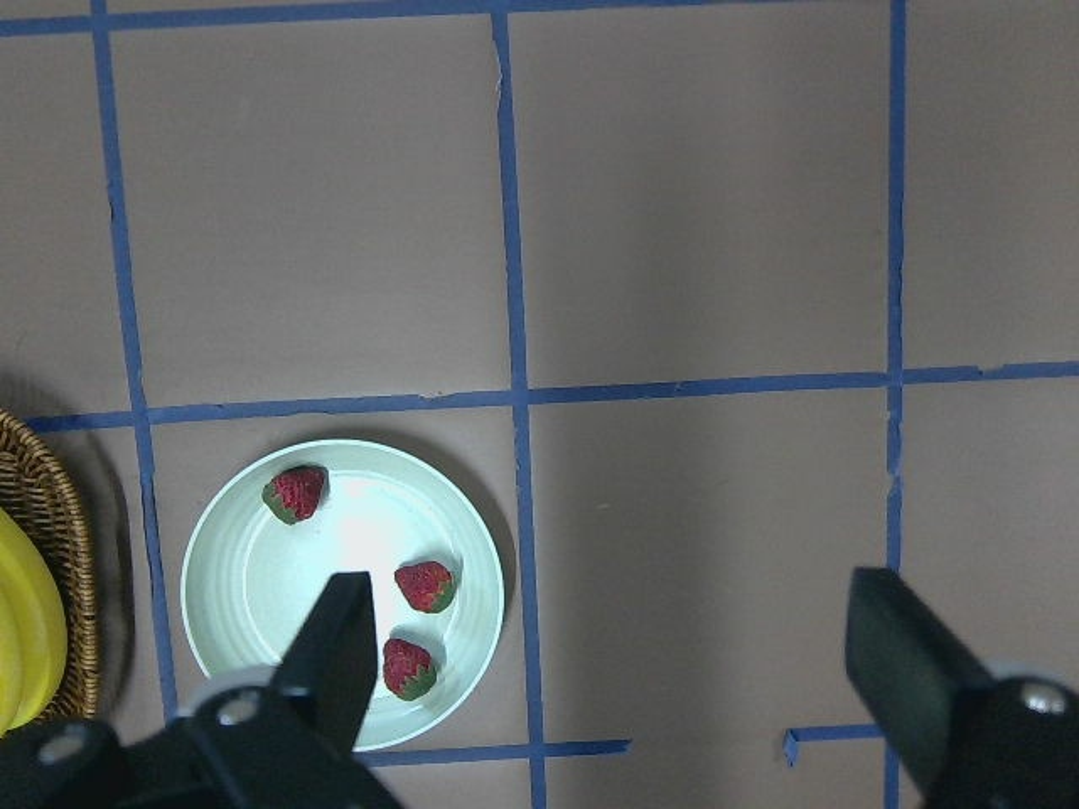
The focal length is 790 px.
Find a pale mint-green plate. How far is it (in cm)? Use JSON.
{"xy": [257, 572], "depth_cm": 50.3}
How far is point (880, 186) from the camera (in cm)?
48.7
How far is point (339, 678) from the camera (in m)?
0.12
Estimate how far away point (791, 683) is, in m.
0.52
